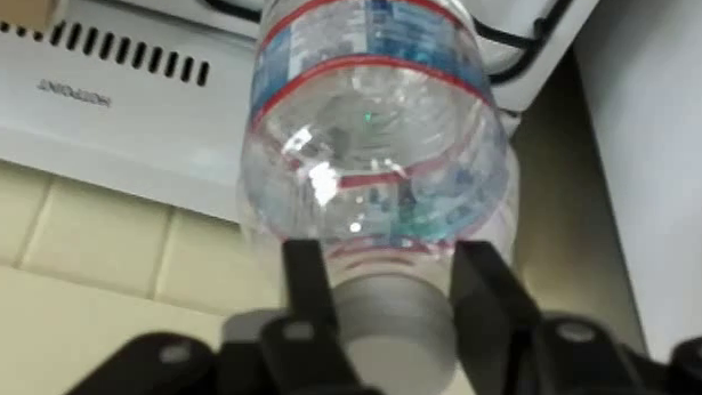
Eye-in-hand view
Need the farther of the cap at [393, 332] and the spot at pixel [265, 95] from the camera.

The spot at pixel [265, 95].

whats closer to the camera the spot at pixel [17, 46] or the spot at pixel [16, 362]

The spot at pixel [16, 362].

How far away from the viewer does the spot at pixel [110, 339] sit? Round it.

46 cm.

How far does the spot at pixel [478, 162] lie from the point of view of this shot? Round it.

19 cm.

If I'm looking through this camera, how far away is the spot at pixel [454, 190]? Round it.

18 cm.

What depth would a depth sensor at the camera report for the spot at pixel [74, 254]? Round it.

51 cm.

